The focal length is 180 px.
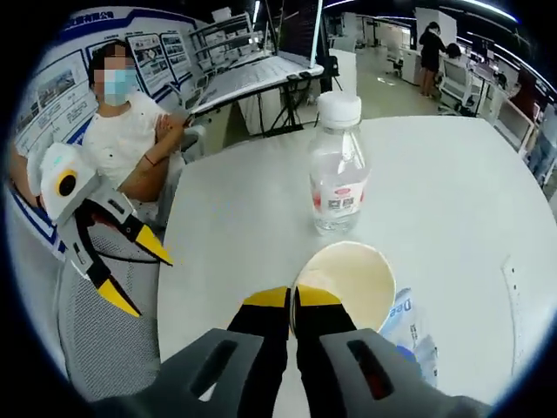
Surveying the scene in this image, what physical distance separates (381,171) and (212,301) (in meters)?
0.335

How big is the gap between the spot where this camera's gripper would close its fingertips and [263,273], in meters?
0.108

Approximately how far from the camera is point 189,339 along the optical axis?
17.3 centimetres

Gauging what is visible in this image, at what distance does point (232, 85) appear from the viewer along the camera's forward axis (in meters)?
0.311

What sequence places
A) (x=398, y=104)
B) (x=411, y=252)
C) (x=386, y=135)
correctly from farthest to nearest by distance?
1. (x=398, y=104)
2. (x=386, y=135)
3. (x=411, y=252)

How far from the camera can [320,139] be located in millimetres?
137

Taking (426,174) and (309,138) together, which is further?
(309,138)

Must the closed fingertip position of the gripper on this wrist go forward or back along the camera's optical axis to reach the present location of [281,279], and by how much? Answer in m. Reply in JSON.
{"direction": "forward", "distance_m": 0.086}

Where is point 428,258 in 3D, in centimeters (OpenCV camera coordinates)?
(19.3, 7.3, 18.5)

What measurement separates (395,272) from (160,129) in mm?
904

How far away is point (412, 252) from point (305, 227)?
0.155 m

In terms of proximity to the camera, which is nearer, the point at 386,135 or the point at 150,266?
the point at 150,266

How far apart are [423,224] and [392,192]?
0.236 feet

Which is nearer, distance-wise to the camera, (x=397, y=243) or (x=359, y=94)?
(x=397, y=243)

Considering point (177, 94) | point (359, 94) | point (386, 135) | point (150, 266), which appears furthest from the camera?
point (177, 94)

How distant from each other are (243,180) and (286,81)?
0.205 m

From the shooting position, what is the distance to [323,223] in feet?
0.672

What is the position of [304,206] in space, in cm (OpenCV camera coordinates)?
(2.7, 0.4, 27.4)

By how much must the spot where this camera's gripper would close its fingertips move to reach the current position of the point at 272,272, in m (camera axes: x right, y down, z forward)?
(-0.028, 0.030, 0.093)

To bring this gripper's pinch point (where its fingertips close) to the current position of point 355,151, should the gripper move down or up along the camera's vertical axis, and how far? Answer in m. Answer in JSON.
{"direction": "up", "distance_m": 0.096}

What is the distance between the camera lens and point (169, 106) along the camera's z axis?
2.255m

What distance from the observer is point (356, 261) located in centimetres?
11.6

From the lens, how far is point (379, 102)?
199.8 centimetres

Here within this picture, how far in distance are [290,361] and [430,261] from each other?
0.708 feet

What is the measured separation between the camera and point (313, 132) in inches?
15.42

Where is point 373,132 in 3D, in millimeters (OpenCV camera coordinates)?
(199, -162, 362)

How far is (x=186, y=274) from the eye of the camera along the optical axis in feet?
0.773
